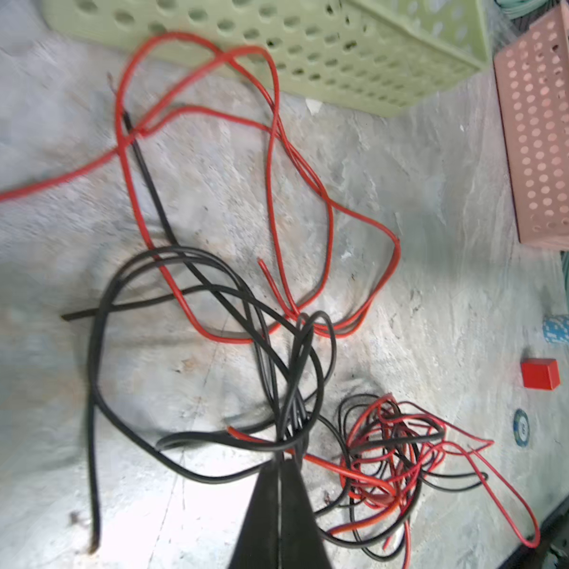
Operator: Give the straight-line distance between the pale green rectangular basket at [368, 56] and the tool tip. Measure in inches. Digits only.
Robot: 8.6
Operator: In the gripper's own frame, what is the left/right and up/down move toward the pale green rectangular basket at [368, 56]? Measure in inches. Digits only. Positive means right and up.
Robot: (+2.2, +4.7)
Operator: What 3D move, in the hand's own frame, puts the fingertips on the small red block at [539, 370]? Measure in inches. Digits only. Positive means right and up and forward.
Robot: (+12.7, -6.7, +9.7)
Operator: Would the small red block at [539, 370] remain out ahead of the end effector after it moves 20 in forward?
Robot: No
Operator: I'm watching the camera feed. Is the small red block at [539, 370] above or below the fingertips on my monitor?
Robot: Above
